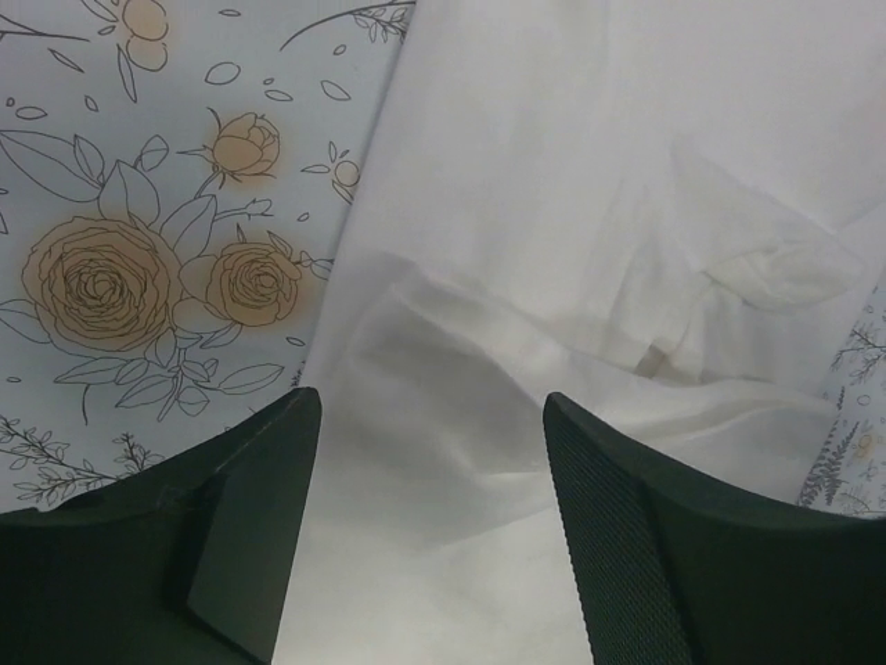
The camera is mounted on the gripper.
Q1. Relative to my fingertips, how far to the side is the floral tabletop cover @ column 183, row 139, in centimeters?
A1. left: 6.8

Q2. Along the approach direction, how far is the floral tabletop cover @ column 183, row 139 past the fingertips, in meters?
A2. 0.055

